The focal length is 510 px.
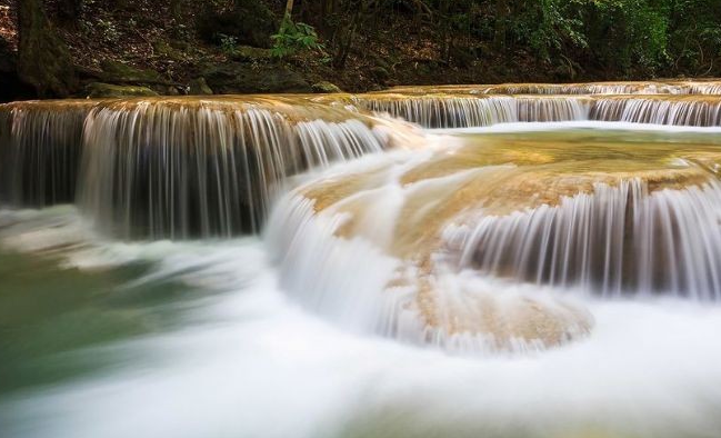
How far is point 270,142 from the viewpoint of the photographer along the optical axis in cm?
542

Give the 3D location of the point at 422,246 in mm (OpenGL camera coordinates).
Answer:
(404, -175, -3304)

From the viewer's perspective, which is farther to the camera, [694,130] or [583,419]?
[694,130]

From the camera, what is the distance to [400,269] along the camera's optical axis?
3.17m

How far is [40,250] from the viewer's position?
5.00 meters

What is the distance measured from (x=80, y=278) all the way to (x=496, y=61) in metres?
15.7

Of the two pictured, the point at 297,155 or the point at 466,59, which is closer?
the point at 297,155

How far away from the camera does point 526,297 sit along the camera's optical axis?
2999 millimetres

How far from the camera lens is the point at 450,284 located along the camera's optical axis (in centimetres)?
304

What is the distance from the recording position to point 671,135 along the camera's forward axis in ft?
22.7

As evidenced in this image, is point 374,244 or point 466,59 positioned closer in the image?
point 374,244

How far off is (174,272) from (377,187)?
1889 mm

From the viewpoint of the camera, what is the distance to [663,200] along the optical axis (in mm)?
3171

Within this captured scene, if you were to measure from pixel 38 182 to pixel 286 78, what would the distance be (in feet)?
18.0

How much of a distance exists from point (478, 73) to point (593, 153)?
12.4 m

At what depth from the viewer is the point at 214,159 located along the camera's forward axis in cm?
528

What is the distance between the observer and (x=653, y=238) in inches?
123

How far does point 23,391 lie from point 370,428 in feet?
6.01

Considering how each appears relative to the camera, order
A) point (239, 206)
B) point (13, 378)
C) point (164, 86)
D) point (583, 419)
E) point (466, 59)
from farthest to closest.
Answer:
point (466, 59), point (164, 86), point (239, 206), point (13, 378), point (583, 419)

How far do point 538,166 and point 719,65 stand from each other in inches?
1020

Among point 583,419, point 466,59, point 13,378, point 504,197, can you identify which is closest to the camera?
point 583,419

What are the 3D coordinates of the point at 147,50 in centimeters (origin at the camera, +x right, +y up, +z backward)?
(-465, 368, -1130)

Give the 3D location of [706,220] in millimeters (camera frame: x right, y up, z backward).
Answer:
(2198, -10, -3195)
